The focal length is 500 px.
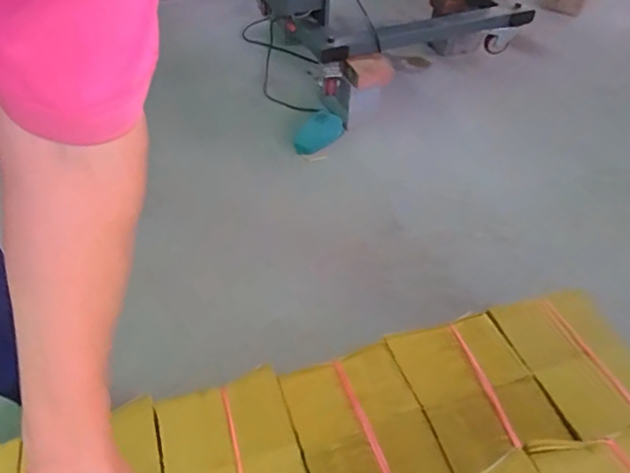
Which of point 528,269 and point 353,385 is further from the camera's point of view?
point 528,269

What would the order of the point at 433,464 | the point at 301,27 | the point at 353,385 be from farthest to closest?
1. the point at 301,27
2. the point at 353,385
3. the point at 433,464

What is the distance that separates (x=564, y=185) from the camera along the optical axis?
4.857 feet

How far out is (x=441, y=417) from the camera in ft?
2.06

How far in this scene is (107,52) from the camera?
0.24 meters

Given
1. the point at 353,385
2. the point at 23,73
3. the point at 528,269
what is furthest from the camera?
the point at 528,269

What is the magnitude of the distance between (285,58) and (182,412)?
124.7 centimetres

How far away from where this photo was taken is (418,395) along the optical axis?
2.128 feet

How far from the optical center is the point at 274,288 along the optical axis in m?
1.18

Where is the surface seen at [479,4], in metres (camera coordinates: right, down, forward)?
(0.473, -0.672, 1.491)

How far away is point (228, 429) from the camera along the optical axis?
61.2cm

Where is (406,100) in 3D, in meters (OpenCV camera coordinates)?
(0.283, -0.424, 1.583)

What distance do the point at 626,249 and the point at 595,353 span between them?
33.12 inches

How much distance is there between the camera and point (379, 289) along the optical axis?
1.10m

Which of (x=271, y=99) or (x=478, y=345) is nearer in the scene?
(x=478, y=345)

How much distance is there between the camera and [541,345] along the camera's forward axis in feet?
2.35

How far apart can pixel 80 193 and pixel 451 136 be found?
1.39 m

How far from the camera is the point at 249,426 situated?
612 mm

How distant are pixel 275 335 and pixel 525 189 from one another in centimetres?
88.6

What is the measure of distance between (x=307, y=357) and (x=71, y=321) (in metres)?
0.77

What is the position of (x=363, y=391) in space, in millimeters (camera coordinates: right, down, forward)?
(60, 197, 642)

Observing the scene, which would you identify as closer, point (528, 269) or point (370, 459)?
point (370, 459)

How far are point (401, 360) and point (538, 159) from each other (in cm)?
106.4
